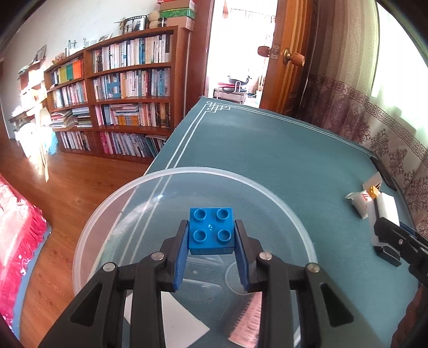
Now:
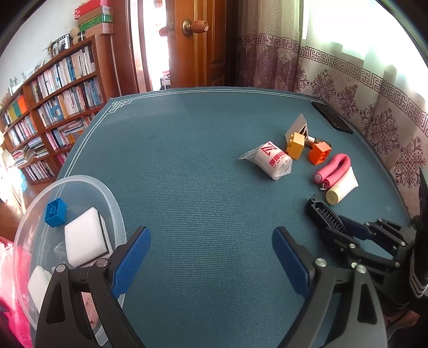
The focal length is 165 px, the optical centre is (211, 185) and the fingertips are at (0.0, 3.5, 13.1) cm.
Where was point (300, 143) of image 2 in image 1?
[376, 195]
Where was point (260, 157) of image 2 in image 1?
[360, 200]
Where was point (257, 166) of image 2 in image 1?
[353, 206]
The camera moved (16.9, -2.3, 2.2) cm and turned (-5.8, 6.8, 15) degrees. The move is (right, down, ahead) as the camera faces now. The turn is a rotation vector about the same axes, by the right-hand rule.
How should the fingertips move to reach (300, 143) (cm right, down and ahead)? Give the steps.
Match in image 1: (376, 195)
Lens distortion: too large to triangulate
Depth by eye ≈ 22.2 cm
Right of the camera ≈ 13.8 cm
Down from the camera ≈ -6.3 cm
Offset = (right, down, depth) − fingertips = (13.8, -6.3, 22.2) − (0.0, 3.5, 13.1) = (13.8, -9.8, 9.1) cm
Between the fingers? no
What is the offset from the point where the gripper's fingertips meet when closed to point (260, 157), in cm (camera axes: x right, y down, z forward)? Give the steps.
Match in image 1: (360, 200)
Lens distortion: too large to triangulate
Depth by eye ≈ 20.6 cm
Right of the camera ≈ 6.4 cm
Down from the camera ≈ -3.6 cm
Offset = (right, down, depth) − fingertips = (6.4, -3.6, 20.6) − (0.0, 3.5, 13.1) = (6.4, -7.1, 7.5) cm
Between the fingers? no
